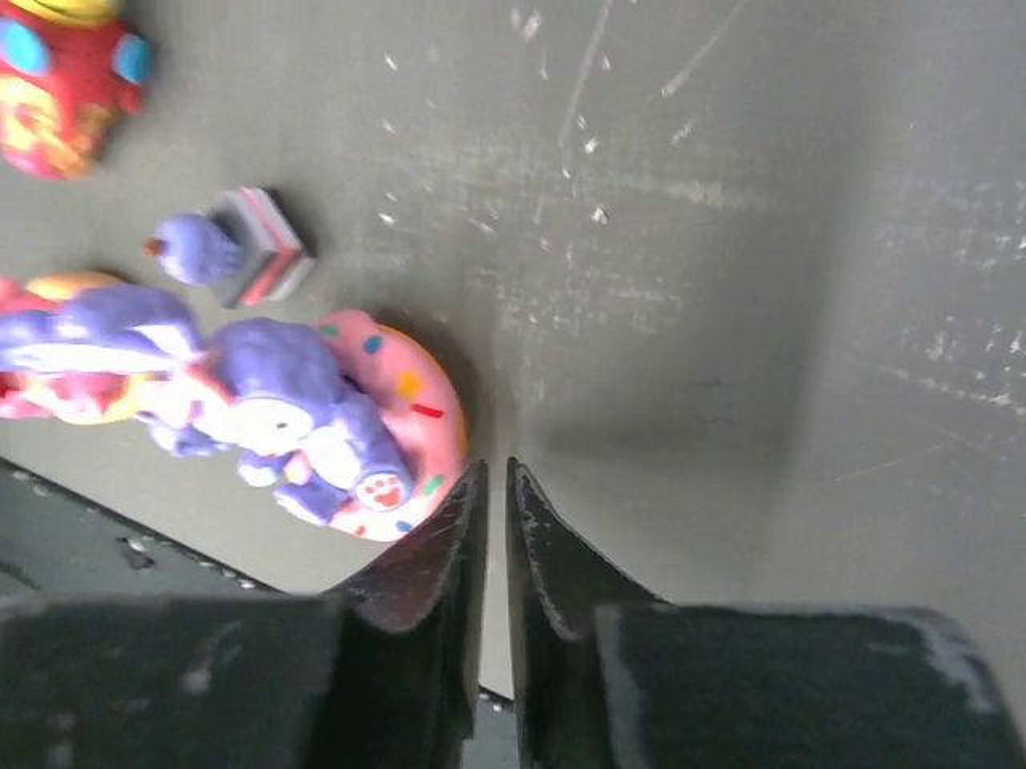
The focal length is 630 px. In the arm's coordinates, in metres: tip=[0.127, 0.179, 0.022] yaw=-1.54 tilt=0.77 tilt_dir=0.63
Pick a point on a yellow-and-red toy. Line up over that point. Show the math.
Yellow-and-red toy: at (76, 68)
Where the gripper would land: (522, 458)
Error right in the image ≈ -0.117 m
Error up in the image ≈ 0.097 m
Image right, in the arm's axes = (cos(yaw), sin(yaw)) = (cos(-1.54), sin(-1.54)) = (0.031, -1.000)
Image up, in the arm's axes = (-sin(yaw), cos(yaw)) = (1.000, 0.031)
Move = error right · image right + error up · image up = -0.117 · (0.031, -1.000) + 0.097 · (1.000, 0.031) = (0.093, 0.120) m
Target = tip + move = (0.127, 0.179) + (0.093, 0.120) = (0.220, 0.299) m
Distance to move = √(0.093² + 0.120²) = 0.152 m
Already lined up (within 0.02 m)? 0.152 ≥ 0.02, so no
